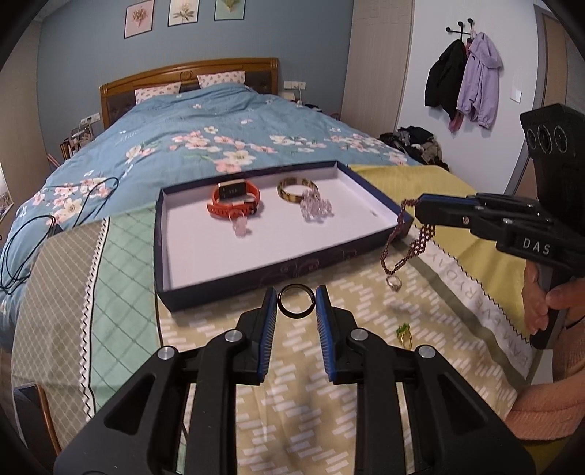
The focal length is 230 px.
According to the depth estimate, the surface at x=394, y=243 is 0.27 m from the camera.
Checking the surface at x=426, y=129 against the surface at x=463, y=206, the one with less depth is the surface at x=463, y=206.
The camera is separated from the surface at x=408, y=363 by 0.06 m.
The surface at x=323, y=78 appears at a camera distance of 2.09 m.
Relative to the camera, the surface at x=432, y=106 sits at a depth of 1.31 m.
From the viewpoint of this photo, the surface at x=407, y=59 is 1.34 m away.
